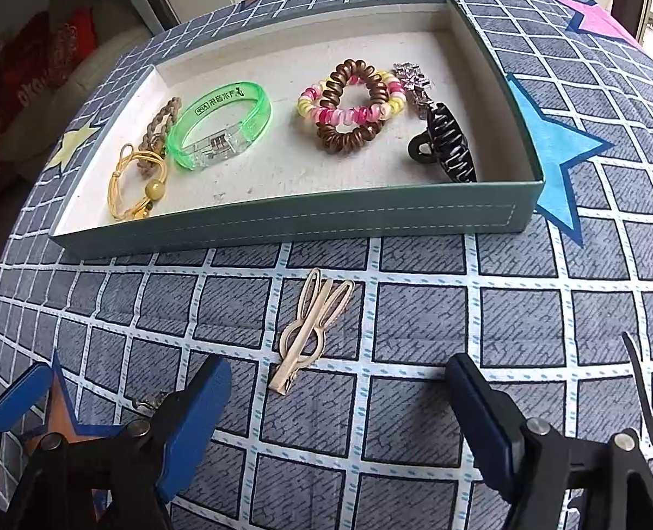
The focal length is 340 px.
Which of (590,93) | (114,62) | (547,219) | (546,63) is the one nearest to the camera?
(547,219)

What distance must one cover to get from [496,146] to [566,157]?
45 mm

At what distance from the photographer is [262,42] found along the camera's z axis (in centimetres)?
25.0

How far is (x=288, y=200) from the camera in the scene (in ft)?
0.420

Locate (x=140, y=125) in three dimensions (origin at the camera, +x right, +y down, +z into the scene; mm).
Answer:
(-175, -131, 260)

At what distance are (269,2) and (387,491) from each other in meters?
0.518

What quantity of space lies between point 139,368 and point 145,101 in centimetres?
25.3

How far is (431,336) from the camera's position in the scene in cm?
12.6

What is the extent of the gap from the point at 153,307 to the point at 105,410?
6.9cm

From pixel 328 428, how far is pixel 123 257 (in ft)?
0.548

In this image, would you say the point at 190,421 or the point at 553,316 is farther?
the point at 553,316

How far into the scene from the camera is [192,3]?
2.739 feet

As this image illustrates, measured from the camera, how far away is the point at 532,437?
0.204 feet

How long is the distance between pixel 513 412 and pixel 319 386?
0.252 ft

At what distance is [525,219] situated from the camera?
0.406 feet

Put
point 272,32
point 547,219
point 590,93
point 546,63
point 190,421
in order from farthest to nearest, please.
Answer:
point 272,32 → point 546,63 → point 590,93 → point 547,219 → point 190,421

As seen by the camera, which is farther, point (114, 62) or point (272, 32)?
point (114, 62)

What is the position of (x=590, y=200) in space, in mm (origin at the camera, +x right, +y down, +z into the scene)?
(135, -34, 130)

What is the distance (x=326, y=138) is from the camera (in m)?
0.172

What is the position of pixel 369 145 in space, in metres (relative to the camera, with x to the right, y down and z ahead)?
(0.023, -0.065, 0.173)

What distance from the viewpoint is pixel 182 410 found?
0.081 metres

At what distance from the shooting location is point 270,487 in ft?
0.372

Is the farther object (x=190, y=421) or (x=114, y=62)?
(x=114, y=62)
